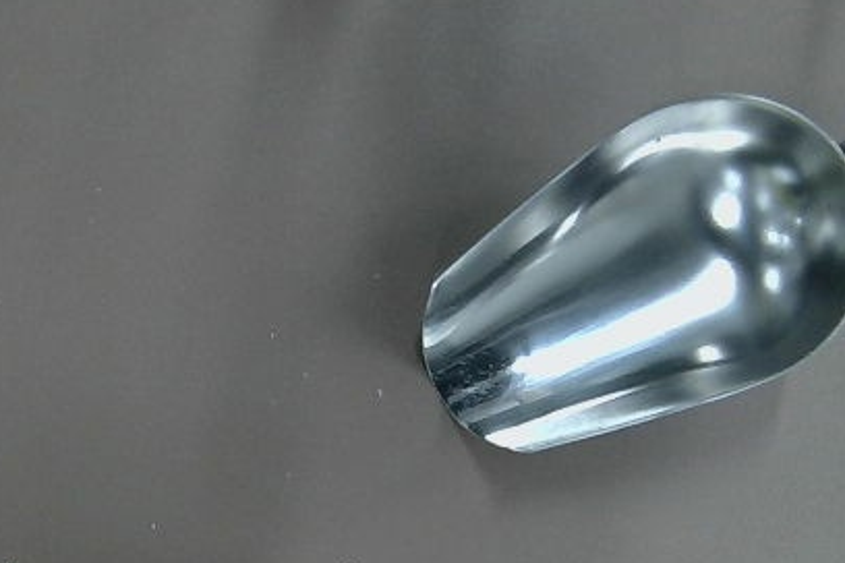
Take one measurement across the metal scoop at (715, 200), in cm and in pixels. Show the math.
Physical size ≈ 9.9 cm
Endpoints: (683, 104), (774, 377)
Apparent size = √((774 - 683)² + (377 - 104)²) = 288 px
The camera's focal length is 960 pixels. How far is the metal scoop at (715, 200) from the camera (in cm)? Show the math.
Depth = focal length × physical size / apparent size = 960 × 9.9 / 288 = 33.0 cm
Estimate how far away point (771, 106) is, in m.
0.315
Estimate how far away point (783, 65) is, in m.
0.360
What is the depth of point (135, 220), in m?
0.347
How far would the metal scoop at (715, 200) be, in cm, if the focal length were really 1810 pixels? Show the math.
Depth = focal length × physical size / apparent size = 1810 × 9.9 / 288 = 62.2 cm
